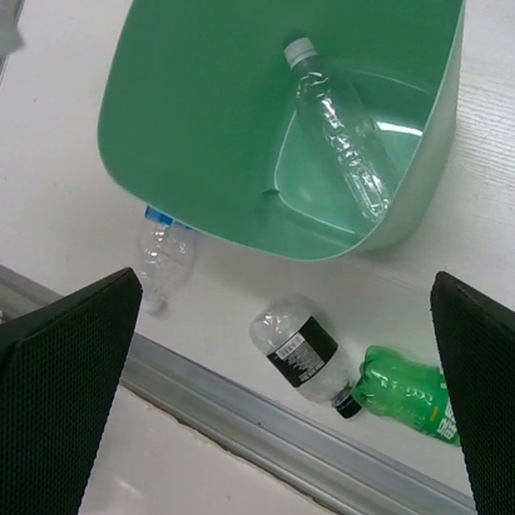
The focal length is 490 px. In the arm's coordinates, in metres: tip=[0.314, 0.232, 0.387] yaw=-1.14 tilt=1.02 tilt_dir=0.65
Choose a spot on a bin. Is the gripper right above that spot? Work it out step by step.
Bin: at (191, 103)
Spot straight below the gripper: (420, 274)
Error right in the picture ~ -0.158 m
Error up in the picture ~ 0.135 m
Picture right, in the arm's axes = (cos(yaw), sin(yaw)) = (cos(-1.14), sin(-1.14)) = (0.418, -0.909)
Picture up, in the arm's axes = (-sin(yaw), cos(yaw)) = (0.909, 0.418)
Move = error right * picture right + error up * picture up = -0.158 * (0.418, -0.909) + 0.135 * (0.909, 0.418) = (0.057, 0.200) m
New position = tip + move = (0.314, 0.232) + (0.057, 0.200) = (0.371, 0.432) m
Length of the move = sqrt(0.057**2 + 0.200**2) = 0.208 m
Lined up (within 0.02 m)? 0.208 >= 0.02, so no
